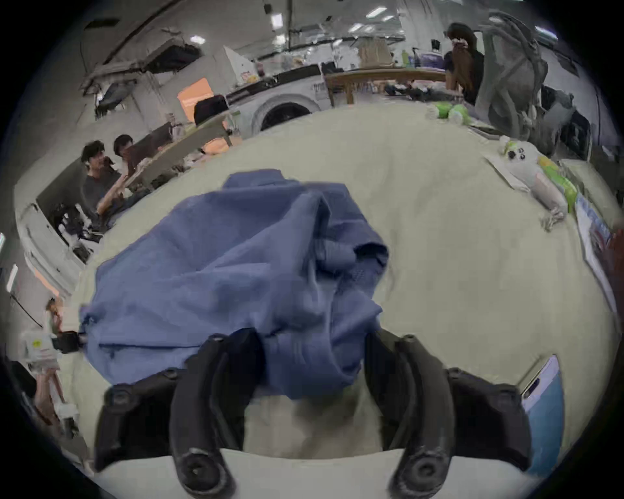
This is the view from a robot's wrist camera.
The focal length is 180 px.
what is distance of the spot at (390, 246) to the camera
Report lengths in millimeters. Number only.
127
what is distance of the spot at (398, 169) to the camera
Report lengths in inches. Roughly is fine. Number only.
7
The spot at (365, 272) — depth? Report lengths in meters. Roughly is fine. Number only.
0.12
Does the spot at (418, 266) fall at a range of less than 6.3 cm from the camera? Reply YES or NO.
NO
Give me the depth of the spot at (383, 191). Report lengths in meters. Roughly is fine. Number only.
0.17
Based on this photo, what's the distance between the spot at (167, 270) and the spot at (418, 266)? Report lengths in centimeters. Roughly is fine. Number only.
23
